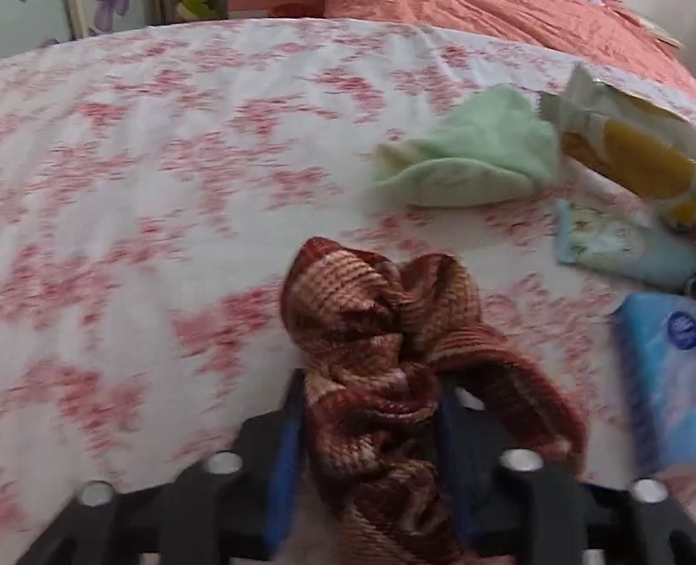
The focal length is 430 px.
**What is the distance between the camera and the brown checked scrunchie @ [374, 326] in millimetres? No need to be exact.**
115

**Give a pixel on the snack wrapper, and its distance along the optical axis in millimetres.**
[641, 151], 170 mm

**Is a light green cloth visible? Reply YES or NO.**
YES

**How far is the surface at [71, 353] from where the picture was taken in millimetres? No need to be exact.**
136

